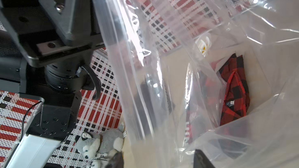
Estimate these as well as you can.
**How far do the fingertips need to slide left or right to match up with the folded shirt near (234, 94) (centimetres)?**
right: 23.8

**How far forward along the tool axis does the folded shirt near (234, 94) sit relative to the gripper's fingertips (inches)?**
12.1

